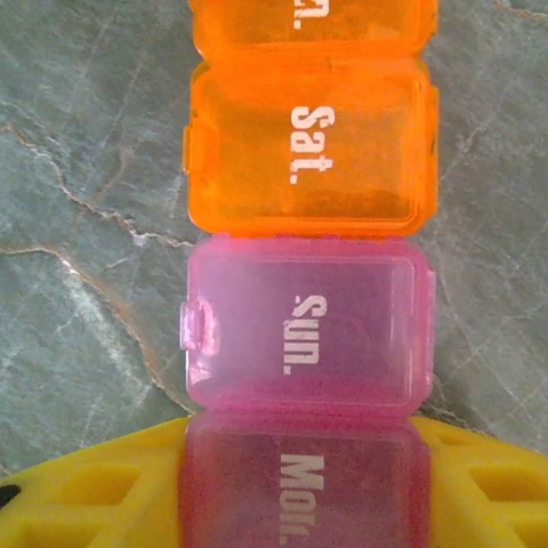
which direction should the robot hand go, and how much, to face the containers at pixel (309, 319) straight on
No need to be exact. Write numbers in words. Zero centimetres right, three centimetres up
